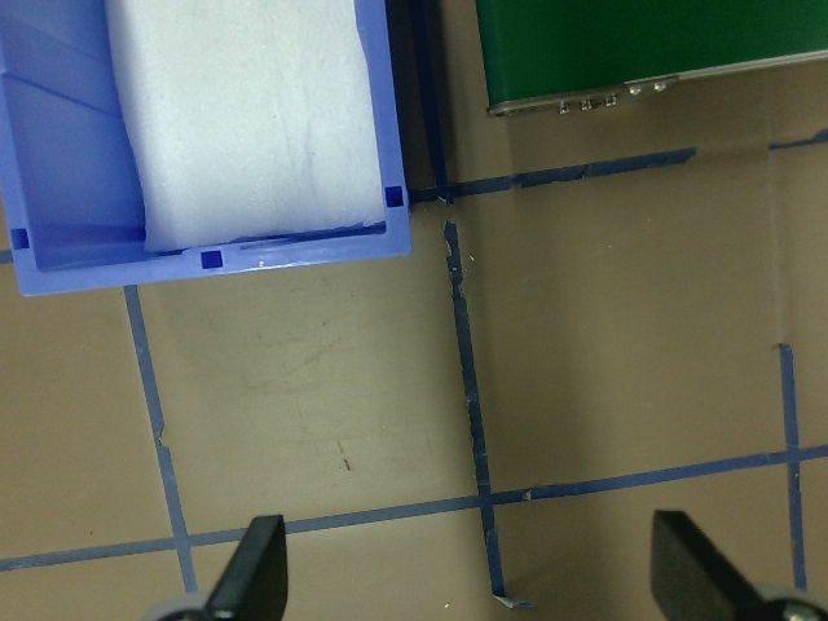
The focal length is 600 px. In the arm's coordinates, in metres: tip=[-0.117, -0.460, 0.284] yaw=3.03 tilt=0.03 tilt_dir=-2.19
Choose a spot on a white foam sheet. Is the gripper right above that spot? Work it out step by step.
White foam sheet: at (246, 96)
Spot straight below the gripper: (432, 354)
Gap right in the picture ~ -0.120 m
Gap up in the picture ~ 0.180 m
Picture right, in the arm's axes = (cos(yaw), sin(yaw)) = (cos(3.03), sin(3.03)) = (-0.994, 0.111)
Picture up, in the arm's axes = (-sin(yaw), cos(yaw)) = (-0.111, -0.994)
Move = gap right * picture right + gap up * picture up = -0.120 * (-0.994, 0.111) + 0.180 * (-0.111, -0.994) = (0.099, -0.192) m
Goal = tip + move = (-0.117, -0.460) + (0.099, -0.192) = (-0.018, -0.652) m
Length of the move = sqrt(0.099**2 + (-0.192)**2) = 0.216 m
Lined up (within 0.02 m)? 0.216 >= 0.02, so no
